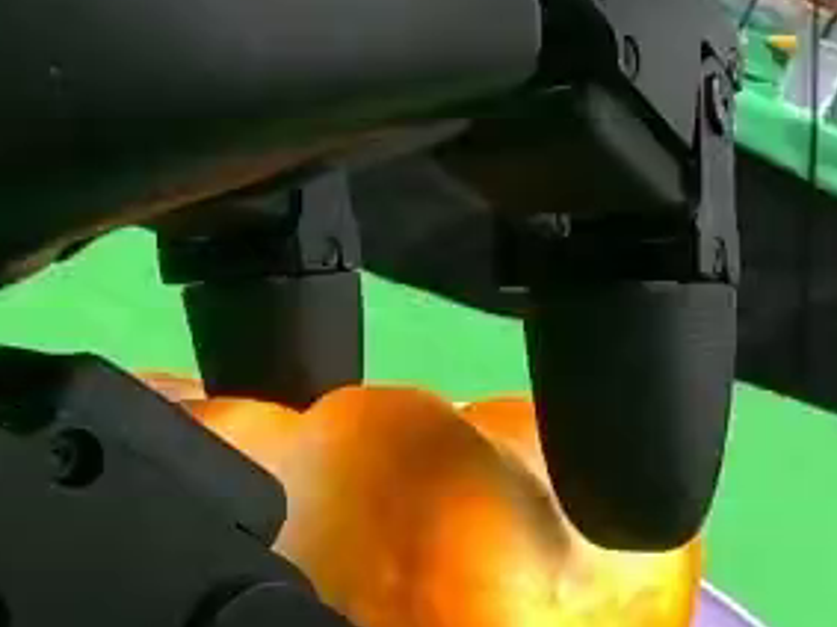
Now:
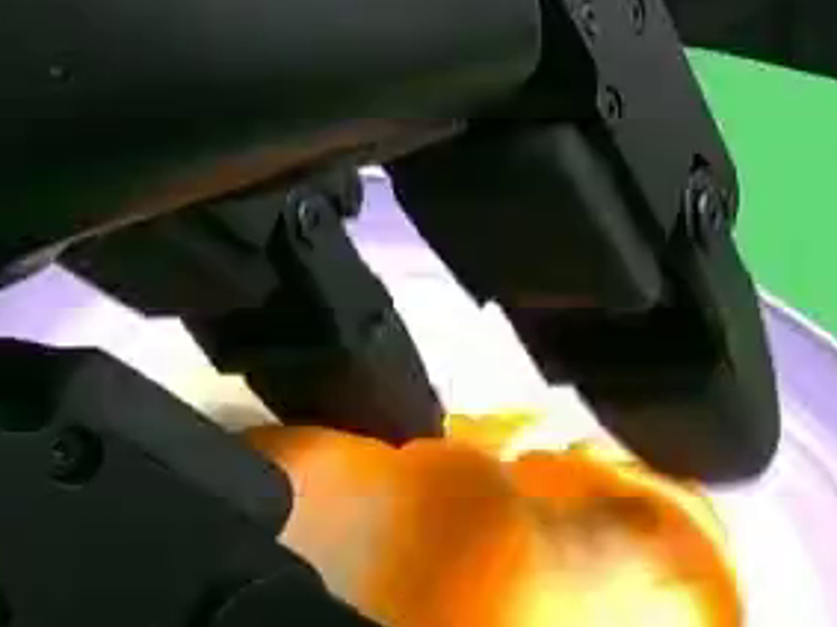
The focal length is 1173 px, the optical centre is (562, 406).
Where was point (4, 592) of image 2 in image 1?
on the gripper
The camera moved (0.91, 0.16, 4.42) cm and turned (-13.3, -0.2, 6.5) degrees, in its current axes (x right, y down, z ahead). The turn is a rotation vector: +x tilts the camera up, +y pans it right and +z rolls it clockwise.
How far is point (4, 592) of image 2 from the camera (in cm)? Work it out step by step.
Same point in image 1: it moves with the camera, so can't triangulate
Depth by eye: about 8.1 cm
